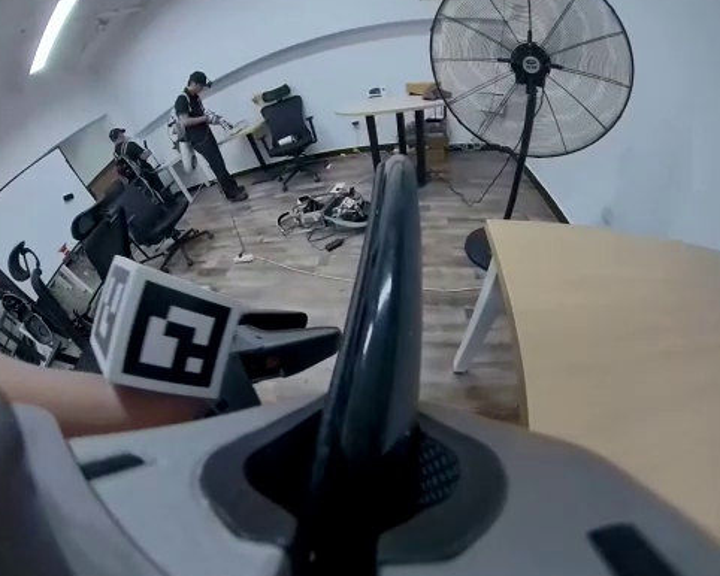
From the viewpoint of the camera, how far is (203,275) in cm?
181.1

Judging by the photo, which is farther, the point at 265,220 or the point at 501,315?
the point at 265,220

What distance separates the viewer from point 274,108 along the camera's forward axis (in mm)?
2298

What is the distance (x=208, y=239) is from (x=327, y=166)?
5.631ft

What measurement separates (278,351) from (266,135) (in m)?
3.290

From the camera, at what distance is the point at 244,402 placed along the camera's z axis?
14.1 cm

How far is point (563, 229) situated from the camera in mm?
376

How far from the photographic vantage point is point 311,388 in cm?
104.6

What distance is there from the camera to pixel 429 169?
2.188 metres

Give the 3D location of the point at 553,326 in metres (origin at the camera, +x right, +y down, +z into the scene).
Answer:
(0.288, 0.057, 0.273)

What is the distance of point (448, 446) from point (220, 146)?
4254mm

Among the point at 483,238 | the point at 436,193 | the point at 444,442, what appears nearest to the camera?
the point at 444,442

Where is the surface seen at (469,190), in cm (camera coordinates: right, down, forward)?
(99.3, -88.7, 182.8)

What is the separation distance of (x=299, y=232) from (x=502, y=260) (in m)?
1.765

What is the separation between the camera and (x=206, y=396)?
117mm

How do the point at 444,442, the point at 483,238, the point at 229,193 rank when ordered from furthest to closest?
the point at 229,193 > the point at 483,238 > the point at 444,442

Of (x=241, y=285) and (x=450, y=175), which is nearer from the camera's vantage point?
(x=241, y=285)

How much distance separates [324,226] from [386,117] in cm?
179.4

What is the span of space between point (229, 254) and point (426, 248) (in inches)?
68.00

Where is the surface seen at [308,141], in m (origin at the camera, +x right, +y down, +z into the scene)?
(-0.591, -1.691, 2.285)

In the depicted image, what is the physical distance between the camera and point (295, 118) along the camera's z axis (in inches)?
93.20

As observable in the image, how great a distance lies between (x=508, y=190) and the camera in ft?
5.752

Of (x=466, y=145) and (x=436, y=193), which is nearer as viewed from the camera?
(x=436, y=193)
